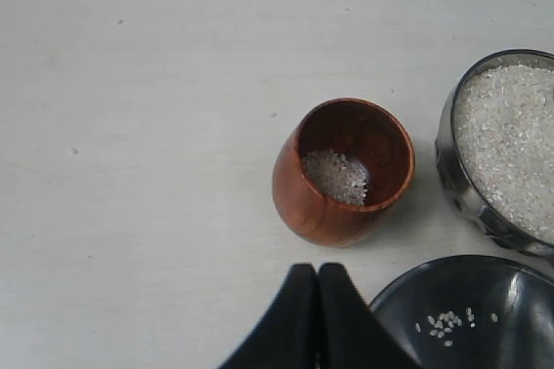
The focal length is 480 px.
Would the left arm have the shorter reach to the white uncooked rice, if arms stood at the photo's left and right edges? no
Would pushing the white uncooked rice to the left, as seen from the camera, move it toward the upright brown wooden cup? yes
